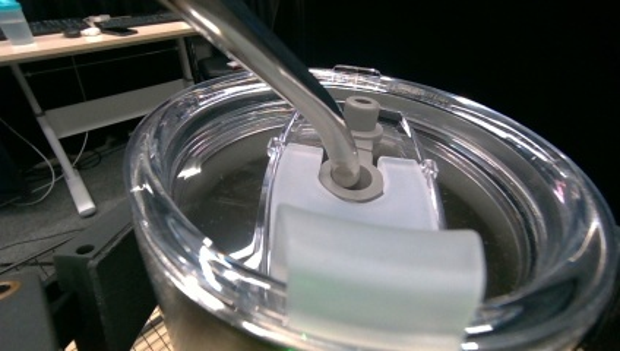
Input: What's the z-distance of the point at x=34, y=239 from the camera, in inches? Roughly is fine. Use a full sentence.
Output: Looking through the camera, the point at x=34, y=239 is about 54 in away.
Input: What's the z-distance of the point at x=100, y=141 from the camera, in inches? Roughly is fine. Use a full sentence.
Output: Looking through the camera, the point at x=100, y=141 is about 77 in away.
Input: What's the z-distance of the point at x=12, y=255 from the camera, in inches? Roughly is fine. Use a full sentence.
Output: Looking through the camera, the point at x=12, y=255 is about 51 in away.
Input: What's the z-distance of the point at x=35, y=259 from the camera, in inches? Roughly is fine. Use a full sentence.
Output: Looking through the camera, the point at x=35, y=259 is about 50 in away.
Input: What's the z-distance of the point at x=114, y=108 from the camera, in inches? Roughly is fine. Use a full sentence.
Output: Looking through the camera, the point at x=114, y=108 is about 70 in away.
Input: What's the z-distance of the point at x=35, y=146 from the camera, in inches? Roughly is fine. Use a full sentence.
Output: Looking through the camera, the point at x=35, y=146 is about 65 in away.
